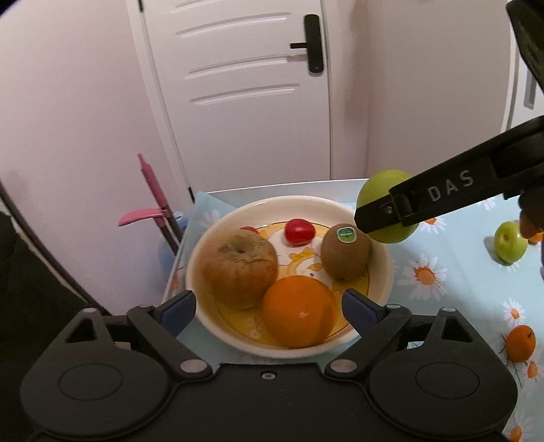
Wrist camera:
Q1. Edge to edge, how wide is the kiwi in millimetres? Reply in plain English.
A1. The estimated width of the kiwi is 50 mm.

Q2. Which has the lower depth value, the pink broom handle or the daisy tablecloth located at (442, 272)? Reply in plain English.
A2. The nearer to the camera, of the pink broom handle and the daisy tablecloth, is the daisy tablecloth.

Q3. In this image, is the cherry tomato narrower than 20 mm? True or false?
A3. False.

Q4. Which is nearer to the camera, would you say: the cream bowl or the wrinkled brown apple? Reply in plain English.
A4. When the cream bowl and the wrinkled brown apple are compared by distance to the camera, the closer is the wrinkled brown apple.

